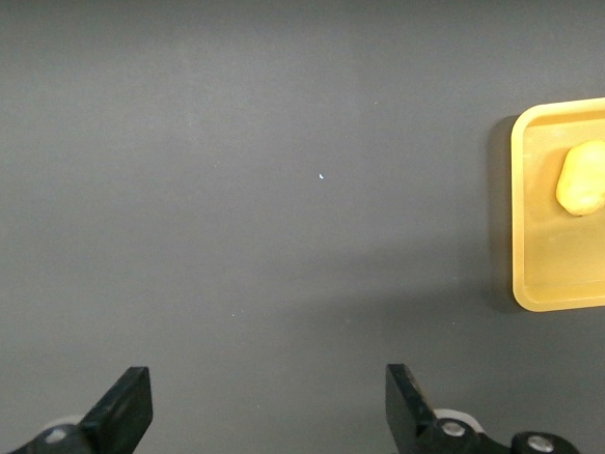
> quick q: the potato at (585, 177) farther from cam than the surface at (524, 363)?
No
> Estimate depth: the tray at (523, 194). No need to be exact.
About 512 millimetres.
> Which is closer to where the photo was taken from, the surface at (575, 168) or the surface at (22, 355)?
Going with the surface at (575, 168).
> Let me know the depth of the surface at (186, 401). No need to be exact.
Its depth is about 576 millimetres.
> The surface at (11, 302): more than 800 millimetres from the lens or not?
No
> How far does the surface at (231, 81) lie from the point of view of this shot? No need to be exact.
The depth is 511 millimetres.
